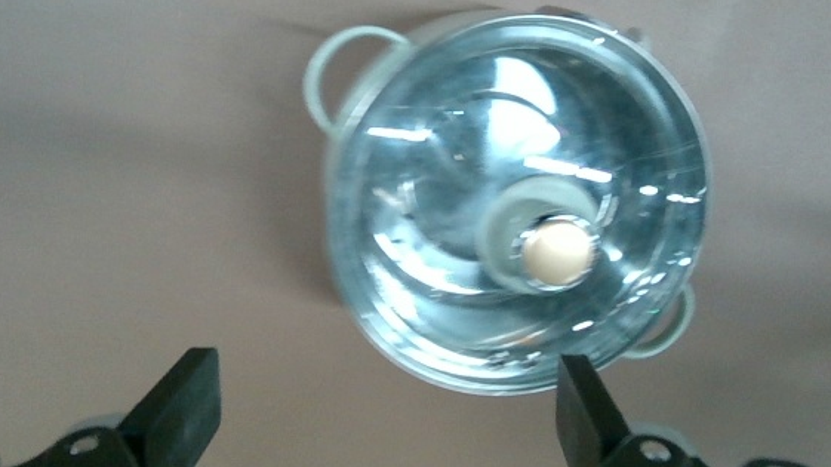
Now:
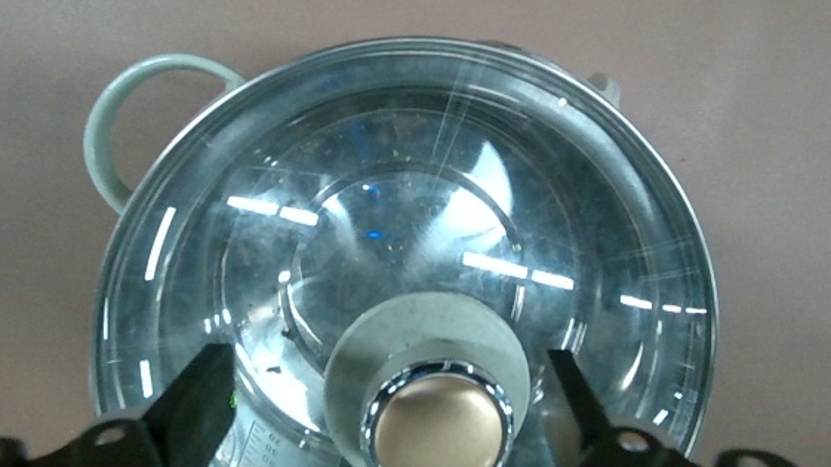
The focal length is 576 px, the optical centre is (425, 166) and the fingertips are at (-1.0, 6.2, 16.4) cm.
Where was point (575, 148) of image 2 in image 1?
[616, 82]
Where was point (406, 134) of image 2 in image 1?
[488, 73]
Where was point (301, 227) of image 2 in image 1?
[420, 141]
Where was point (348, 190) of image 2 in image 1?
[447, 116]
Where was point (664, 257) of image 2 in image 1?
[675, 157]
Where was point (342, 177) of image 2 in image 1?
[447, 104]
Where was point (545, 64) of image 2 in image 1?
[599, 26]
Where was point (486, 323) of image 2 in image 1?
[572, 194]
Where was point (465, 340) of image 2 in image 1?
[563, 202]
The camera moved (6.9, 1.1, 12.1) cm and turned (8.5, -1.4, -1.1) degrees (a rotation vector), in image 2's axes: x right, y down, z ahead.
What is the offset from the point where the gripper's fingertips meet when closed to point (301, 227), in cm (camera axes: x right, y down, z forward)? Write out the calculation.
Same point in image 1: (420, 141)
Lens distortion: small
Without the rotation = (420, 141) rotated by (-8.5, 1.4, 1.1) degrees = (434, 227)
Disparity in x = 434 - 301 = 133 px
Pixels from centre = 434 - 425 = 9 px
Depth = (focal length * move right - pixels from centre * move ahead) / disparity = (576 * 6.9 - 9 * 12.1) / 133 = (3974.4 - 108.9) / 133 = 3865.5 / 133 = 29.1 cm
Right of the camera = (x - centre x) * depth / focal length = (301 - 425) * 29.1 / 576 = -6.3 cm
Down from the camera = (y - centre y) * depth / focal length = (227 - 166) * 29.1 / 576 = 3.1 cm
From the fingertips = (right, down, depth) - fingertips = (-6.3, 3.1, 29.1) - (-1.0, 6.2, 16.4) = (-5.3, -3.1, 12.7) cm
Is that point where the fingertips would close? no
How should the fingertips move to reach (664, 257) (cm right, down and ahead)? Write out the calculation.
Same point in image 1: (675, 157)
Lens distortion: small
Without the rotation = (675, 157) rotated by (-8.5, 1.4, 1.1) degrees = (694, 248)
Disparity in x = 694 - 664 = 30 px
Pixels from centre = 694 - 425 = 269 px
Depth = (focal length * move right - pixels from centre * move ahead) / disparity = (576 * 6.9 - 269 * 12.1) / 30 = (3974.4 - 3254.9) / 30 = 719.5 / 30 = 24.0 cm
Right of the camera = (x - centre x) * depth / focal length = (664 - 425) * 24.0 / 576 = 10.0 cm
Down from the camera = (y - centre y) * depth / focal length = (257 - 166) * 24.0 / 576 = 3.8 cm
From the fingertips = (right, down, depth) - fingertips = (10.0, 3.8, 24.0) - (-1.0, 6.2, 16.4) = (11.0, -2.4, 7.6) cm
Is that point where the fingertips would close? no
